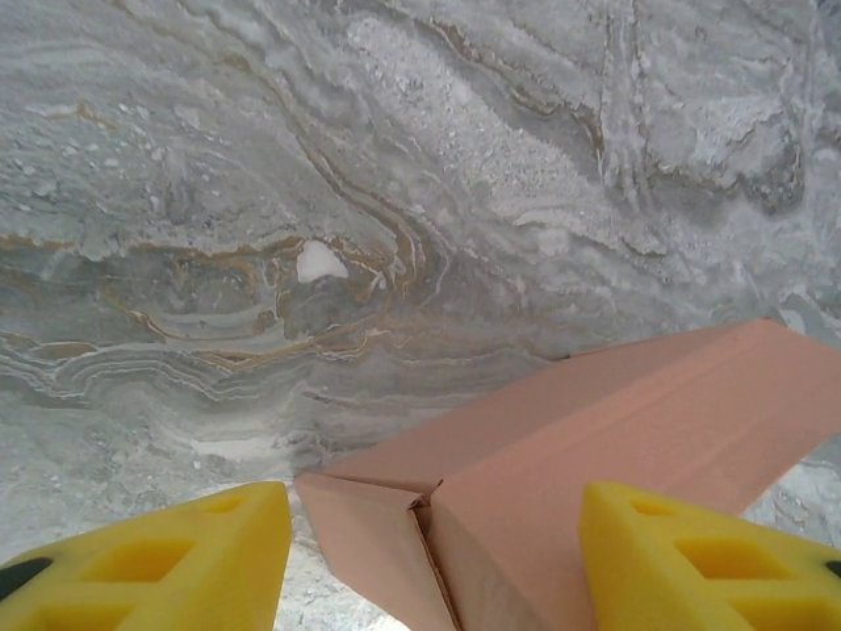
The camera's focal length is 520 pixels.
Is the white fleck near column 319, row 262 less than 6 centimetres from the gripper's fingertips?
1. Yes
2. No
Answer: 2.
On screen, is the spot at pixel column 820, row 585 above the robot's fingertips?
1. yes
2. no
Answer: 2.
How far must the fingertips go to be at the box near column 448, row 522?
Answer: 1.3 centimetres
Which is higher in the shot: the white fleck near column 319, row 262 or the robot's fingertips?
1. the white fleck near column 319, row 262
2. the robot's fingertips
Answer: 1.
